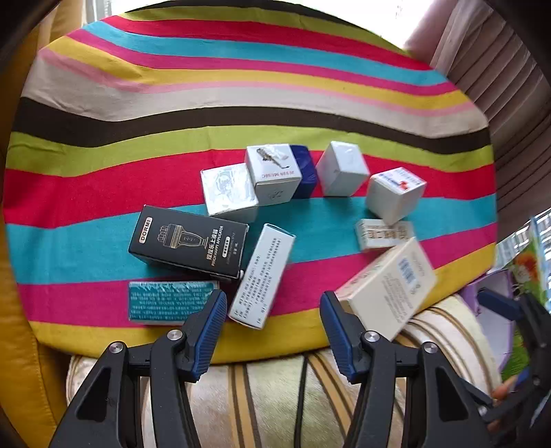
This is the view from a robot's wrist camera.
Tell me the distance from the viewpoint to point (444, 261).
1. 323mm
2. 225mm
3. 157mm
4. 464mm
2.
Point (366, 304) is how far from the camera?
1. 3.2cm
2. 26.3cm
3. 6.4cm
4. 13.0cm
4.
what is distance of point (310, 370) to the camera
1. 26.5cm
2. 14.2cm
2.
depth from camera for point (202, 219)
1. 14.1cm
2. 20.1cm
1.
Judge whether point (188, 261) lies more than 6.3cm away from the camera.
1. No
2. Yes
2.
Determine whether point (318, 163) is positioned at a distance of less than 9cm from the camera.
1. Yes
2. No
2.
